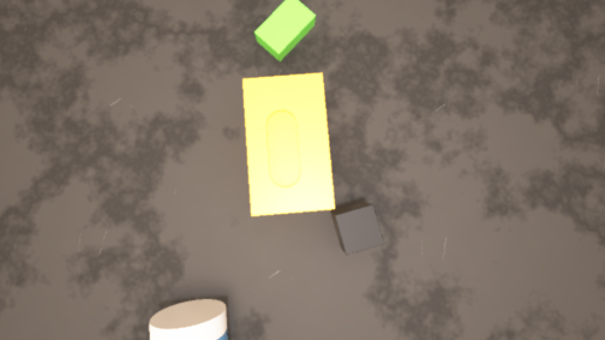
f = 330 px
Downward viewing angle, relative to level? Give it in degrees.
88°.
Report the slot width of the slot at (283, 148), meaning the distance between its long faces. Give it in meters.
0.024 meters.
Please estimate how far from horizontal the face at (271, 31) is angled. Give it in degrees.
0°.
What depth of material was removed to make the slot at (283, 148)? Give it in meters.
0.005 meters.
